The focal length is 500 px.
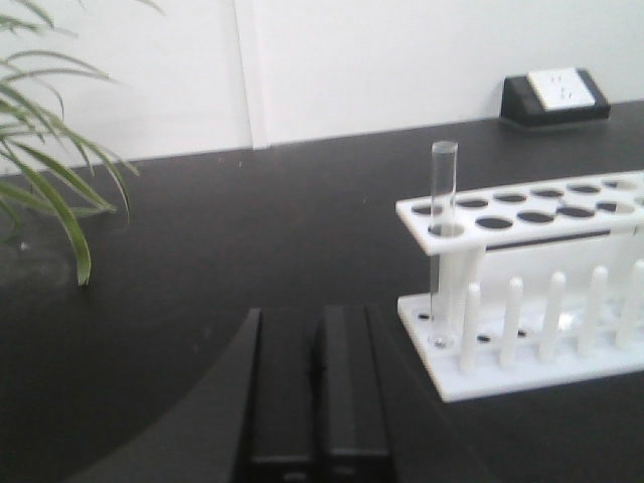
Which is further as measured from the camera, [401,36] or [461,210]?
[401,36]

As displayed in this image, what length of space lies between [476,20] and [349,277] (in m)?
0.573

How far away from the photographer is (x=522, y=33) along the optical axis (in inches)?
33.23

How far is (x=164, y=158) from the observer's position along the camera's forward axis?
31.86 inches

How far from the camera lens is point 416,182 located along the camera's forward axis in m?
0.660

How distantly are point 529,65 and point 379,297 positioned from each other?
0.638m

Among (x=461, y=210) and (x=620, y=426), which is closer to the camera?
(x=620, y=426)

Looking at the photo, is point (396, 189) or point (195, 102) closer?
point (396, 189)

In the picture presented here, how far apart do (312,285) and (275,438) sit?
0.381m

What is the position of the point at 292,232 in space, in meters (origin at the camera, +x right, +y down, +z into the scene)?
(-0.022, 0.014, 0.553)

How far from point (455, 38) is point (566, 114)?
22.0cm

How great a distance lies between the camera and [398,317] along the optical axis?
408 mm

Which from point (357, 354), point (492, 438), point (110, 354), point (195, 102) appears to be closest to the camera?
point (357, 354)

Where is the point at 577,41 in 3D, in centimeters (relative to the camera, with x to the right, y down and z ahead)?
(45.9, -31.0, 86.7)

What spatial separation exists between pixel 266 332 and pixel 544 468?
0.826 feet

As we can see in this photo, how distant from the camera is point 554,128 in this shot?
81.7 cm

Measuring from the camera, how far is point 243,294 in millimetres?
452

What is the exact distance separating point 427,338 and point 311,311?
100 mm

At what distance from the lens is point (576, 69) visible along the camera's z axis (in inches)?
34.14

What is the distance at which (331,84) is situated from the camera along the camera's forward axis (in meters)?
0.825

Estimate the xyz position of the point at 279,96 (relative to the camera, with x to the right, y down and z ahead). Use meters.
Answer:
(-0.054, -0.206, 0.818)

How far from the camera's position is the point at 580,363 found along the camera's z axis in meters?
0.341

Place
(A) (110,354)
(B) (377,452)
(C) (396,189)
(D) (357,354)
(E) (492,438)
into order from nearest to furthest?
(B) (377,452) < (D) (357,354) < (E) (492,438) < (A) (110,354) < (C) (396,189)
